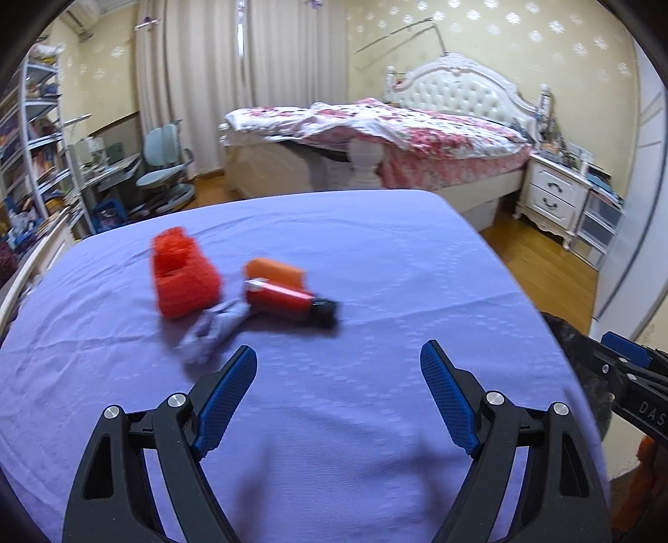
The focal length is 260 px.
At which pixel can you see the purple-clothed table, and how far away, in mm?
(376, 259), 245 mm

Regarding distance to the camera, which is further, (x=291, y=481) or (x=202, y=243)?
(x=202, y=243)

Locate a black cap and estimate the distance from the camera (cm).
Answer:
(324, 313), 17.9 cm

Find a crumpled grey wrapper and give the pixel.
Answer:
[213,330]

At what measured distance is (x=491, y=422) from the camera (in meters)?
0.061

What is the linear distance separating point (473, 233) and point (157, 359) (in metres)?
0.353

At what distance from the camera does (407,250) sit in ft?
0.838

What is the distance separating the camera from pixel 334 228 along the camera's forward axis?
29.6cm

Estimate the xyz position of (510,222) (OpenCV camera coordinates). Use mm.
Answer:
(1310, -440, 1558)

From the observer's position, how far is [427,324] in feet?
0.598

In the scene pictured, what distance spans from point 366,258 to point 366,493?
20.0cm

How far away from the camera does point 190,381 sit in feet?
0.485

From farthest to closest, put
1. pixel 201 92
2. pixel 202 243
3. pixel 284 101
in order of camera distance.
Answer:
pixel 284 101 > pixel 201 92 > pixel 202 243

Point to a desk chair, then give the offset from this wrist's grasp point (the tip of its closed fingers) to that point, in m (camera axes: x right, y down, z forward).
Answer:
(161, 167), offset (-1.640, -1.102, 1.693)

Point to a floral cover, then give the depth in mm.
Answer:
(397, 134), 588 mm

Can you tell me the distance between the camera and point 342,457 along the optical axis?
0.114 meters

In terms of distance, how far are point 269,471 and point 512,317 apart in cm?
21.1

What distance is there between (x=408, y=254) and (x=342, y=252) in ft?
0.217

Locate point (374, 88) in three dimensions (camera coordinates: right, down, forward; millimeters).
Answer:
(497, -2489, 2597)

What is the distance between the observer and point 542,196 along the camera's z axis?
1327 millimetres

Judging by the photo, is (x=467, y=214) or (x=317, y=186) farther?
(x=467, y=214)

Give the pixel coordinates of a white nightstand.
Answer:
(551,196)

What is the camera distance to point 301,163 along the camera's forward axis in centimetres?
86.7
